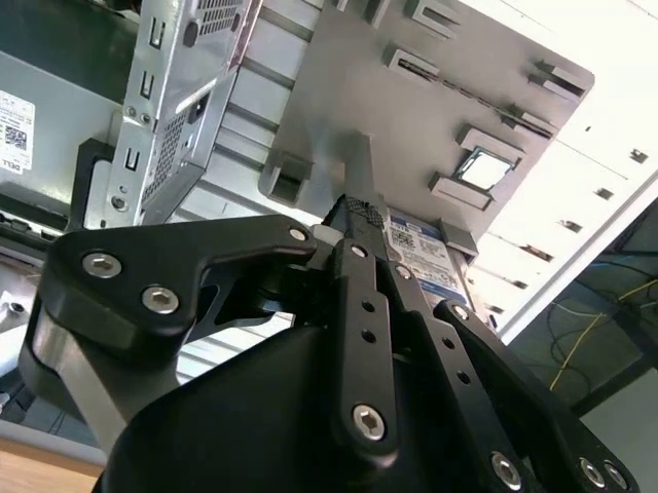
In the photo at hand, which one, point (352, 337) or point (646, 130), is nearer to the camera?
point (352, 337)

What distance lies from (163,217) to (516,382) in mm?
255

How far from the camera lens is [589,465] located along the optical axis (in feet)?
0.271

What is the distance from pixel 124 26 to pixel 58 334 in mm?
293

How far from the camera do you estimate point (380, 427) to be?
0.066 metres

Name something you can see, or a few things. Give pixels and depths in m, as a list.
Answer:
- disk (427,262): 0.321 m

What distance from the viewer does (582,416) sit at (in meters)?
1.723

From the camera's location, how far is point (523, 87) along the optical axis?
1.055 feet

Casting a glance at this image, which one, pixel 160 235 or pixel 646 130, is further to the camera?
pixel 646 130

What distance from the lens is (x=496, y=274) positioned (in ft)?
1.409

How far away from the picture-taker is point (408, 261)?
30.7cm

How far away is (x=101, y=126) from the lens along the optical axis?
19.9 centimetres

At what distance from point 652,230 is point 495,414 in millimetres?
1545

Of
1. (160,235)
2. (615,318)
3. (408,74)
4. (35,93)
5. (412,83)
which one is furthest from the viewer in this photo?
(615,318)

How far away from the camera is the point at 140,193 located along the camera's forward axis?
204 millimetres

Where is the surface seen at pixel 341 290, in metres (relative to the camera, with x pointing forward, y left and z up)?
(0.098, -0.003, -0.011)

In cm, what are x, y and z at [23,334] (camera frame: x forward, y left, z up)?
(44.0, 33.3, -9.9)
